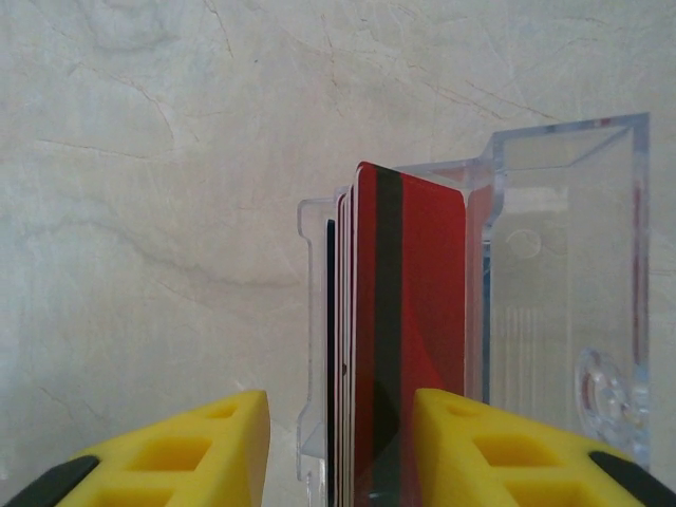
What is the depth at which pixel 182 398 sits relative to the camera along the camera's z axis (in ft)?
0.737

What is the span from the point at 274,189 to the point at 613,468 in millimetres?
172

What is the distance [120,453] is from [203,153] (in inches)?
7.12

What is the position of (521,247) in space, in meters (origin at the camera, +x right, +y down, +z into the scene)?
(0.073, -0.003, 0.160)

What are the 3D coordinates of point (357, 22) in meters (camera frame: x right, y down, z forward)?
(0.011, -0.105, 0.187)

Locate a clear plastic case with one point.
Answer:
(570, 264)

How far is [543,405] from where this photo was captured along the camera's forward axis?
0.157 m

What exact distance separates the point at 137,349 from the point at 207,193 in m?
0.100

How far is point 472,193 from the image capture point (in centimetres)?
16.7

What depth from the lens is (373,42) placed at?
0.603 ft

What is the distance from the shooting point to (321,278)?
0.193 m

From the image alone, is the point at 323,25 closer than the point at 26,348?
Yes

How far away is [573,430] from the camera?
153 mm

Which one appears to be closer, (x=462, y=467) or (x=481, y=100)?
(x=462, y=467)

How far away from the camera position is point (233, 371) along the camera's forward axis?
21.2cm

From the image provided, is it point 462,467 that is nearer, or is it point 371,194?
point 462,467

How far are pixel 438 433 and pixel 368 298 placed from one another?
31mm

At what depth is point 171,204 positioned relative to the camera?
22.8cm

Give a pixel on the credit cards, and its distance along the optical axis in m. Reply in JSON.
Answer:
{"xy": [407, 317], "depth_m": 0.096}
